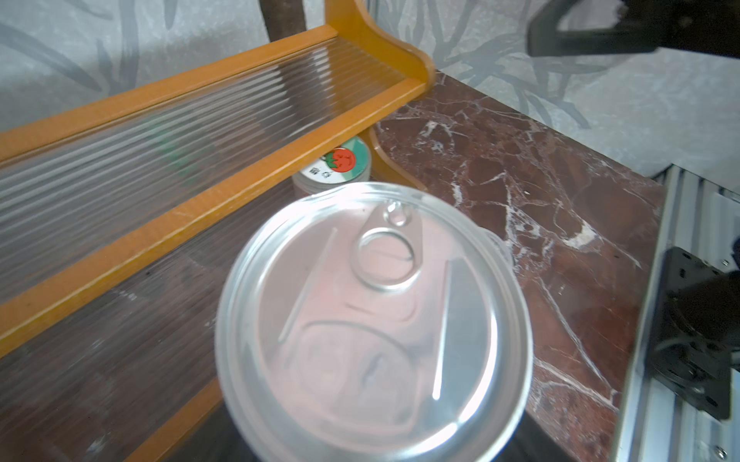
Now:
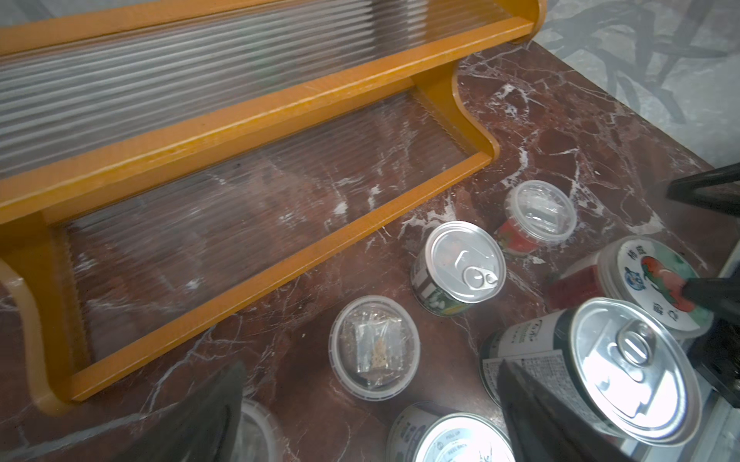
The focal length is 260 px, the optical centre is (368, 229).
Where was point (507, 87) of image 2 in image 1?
[430, 124]
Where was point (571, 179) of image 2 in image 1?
[505, 205]
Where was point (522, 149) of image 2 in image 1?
[454, 184]
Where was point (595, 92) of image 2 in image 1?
[510, 114]
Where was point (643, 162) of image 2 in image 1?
[564, 172]
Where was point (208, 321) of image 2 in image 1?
out of view
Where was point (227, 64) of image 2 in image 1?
[79, 202]
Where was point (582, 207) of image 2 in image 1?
[520, 232]
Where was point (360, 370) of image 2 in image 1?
out of view
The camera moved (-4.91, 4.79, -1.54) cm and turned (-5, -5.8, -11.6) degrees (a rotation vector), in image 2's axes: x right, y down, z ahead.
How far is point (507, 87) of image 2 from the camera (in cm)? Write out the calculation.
Match in image 1: (430, 124)
Lens distortion: small, but non-square pixels can throw off triangulation
Estimated depth ≈ 46.8 cm
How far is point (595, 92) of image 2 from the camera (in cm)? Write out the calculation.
Match in image 1: (510, 114)
Lens distortion: small, but non-square pixels can throw off triangulation
Estimated depth ≈ 49.0 cm
